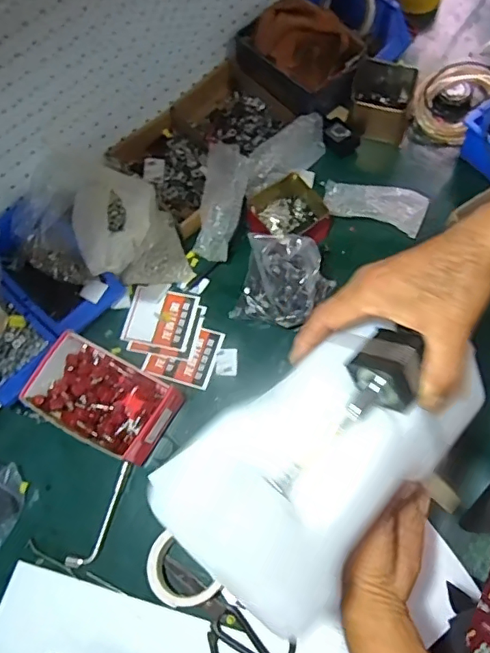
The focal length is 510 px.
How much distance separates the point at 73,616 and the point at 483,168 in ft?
2.87

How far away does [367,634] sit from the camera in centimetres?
38.3

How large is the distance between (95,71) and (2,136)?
149 millimetres

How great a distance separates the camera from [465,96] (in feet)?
2.86

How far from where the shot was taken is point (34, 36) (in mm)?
643

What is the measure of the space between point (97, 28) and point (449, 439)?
2.126ft

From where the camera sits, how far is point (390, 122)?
0.84 metres

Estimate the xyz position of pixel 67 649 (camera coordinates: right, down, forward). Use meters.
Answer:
(-0.219, 0.410, 0.645)

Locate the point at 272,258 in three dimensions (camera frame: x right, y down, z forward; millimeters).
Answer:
(46, -92, 732)

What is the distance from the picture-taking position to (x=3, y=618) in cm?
67.1

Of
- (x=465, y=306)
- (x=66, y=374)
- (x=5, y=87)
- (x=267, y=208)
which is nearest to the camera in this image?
(x=465, y=306)

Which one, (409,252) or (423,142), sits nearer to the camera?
(409,252)

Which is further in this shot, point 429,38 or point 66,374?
point 429,38

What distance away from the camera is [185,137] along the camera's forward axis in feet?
2.88

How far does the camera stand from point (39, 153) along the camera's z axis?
0.76 m

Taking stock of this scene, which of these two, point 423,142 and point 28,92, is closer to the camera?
point 28,92

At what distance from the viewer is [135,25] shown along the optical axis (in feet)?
2.39

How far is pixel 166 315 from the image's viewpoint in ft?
2.59

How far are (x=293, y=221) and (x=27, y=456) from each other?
522 millimetres

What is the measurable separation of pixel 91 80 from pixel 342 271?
0.43 m

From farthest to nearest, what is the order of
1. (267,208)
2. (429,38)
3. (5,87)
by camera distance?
1. (429,38)
2. (267,208)
3. (5,87)

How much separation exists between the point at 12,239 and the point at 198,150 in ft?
1.03

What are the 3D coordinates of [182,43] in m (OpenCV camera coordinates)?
(-0.084, -0.413, 0.804)
